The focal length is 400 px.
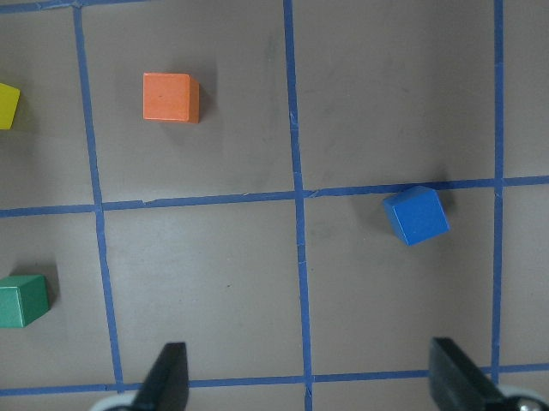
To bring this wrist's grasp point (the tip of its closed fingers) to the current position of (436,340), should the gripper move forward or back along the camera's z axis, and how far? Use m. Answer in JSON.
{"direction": "back", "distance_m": 0.018}

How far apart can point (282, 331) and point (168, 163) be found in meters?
0.252

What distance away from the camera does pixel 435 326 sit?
49.8 cm

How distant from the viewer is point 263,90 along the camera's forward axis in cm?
46.4

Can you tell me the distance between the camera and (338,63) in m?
0.458

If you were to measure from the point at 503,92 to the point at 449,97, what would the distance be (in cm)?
6.1

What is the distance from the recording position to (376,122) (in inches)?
18.37

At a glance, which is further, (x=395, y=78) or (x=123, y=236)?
(x=123, y=236)

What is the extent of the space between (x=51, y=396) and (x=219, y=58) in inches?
19.13

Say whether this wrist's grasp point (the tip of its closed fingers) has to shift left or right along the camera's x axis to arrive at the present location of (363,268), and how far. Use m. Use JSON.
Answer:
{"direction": "right", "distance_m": 0.095}

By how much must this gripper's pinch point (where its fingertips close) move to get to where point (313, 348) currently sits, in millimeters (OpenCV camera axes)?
(35, 124, 345)

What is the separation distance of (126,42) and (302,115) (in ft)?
0.723

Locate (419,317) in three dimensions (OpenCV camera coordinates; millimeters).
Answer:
(179, 140, 497)

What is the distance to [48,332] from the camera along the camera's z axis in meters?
0.511

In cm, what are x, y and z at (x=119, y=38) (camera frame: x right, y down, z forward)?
(-18.1, -19.3, 46.1)

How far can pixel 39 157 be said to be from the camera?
1.579ft

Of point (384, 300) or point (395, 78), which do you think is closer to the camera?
point (395, 78)

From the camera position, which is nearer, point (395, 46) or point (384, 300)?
point (395, 46)

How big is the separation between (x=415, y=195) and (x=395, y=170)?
2.06 inches

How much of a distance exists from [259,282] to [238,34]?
29.6 centimetres

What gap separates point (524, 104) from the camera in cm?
45.9

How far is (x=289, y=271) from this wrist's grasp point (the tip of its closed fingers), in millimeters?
334

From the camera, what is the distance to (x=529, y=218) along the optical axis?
0.477 meters

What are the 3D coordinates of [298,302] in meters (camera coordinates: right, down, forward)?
(0.027, 0.122, 0.498)

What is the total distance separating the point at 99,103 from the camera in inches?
18.55
